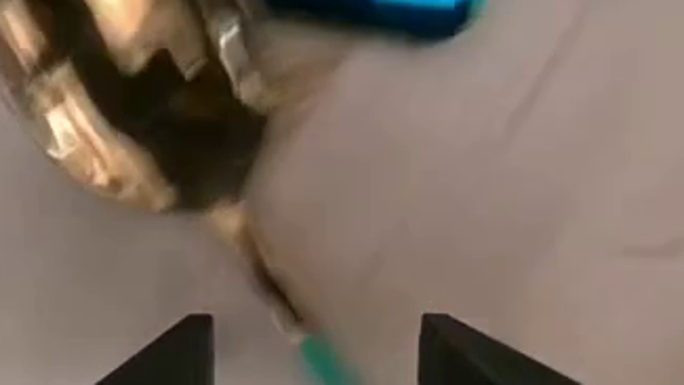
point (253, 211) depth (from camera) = 4.3 inches.
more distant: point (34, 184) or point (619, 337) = Point (619, 337).
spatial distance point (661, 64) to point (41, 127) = 3.9 inches.
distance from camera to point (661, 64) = 4.8 inches.
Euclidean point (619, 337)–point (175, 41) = 3.7 inches.
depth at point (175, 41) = 3.3 inches.
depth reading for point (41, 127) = 3.2 inches.
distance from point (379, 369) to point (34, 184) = 2.6 inches.
